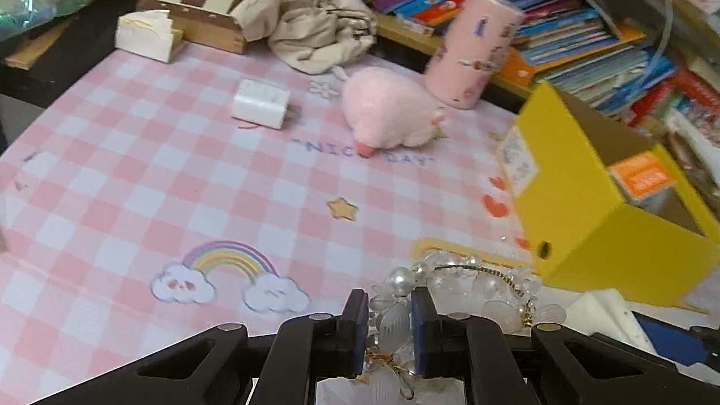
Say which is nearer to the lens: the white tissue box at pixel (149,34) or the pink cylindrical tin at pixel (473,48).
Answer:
Closer: the white tissue box
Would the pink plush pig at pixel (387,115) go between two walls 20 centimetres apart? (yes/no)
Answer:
Yes
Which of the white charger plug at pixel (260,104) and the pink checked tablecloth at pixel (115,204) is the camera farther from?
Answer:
It would be the white charger plug.
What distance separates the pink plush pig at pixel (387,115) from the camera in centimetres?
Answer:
38.9 centimetres, roughly.
